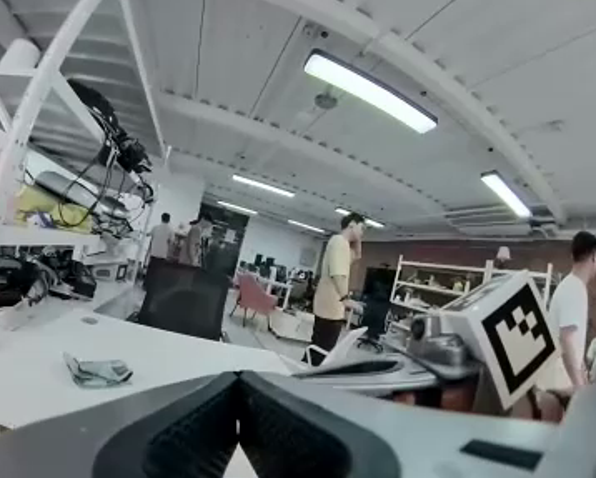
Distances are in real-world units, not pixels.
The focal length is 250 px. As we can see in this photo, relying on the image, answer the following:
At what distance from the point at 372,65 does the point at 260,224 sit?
11.836 feet

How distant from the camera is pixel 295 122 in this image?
305.9 cm

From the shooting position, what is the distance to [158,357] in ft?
2.008

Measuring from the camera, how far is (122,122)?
146.1cm

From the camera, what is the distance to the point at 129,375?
424 millimetres

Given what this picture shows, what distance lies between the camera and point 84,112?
1.876 feet

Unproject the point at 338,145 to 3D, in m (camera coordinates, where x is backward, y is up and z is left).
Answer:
(-3.429, 1.269, -0.587)

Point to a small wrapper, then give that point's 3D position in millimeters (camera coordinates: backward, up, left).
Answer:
(99, 372), at (-392, -299, 419)

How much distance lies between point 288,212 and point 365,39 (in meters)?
3.694

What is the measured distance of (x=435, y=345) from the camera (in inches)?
7.14

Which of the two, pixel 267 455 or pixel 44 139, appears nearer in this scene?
pixel 267 455

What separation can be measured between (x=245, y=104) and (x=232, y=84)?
378mm

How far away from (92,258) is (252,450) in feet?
7.427

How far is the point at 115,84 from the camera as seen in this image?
101.6cm

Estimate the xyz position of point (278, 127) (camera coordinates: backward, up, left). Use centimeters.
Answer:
(-324.8, 150.0, 21.1)

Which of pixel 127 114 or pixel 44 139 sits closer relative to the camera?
pixel 44 139

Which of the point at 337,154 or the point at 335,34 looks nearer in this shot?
the point at 335,34

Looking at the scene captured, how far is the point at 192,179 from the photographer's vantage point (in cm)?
445.9
